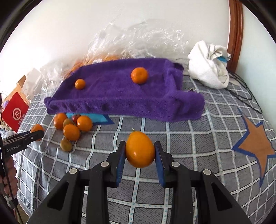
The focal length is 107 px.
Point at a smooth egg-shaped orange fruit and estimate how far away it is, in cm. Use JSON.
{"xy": [139, 152], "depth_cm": 9.8}
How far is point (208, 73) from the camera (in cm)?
21.1
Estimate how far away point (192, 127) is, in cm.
17.1
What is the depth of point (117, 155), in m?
0.089
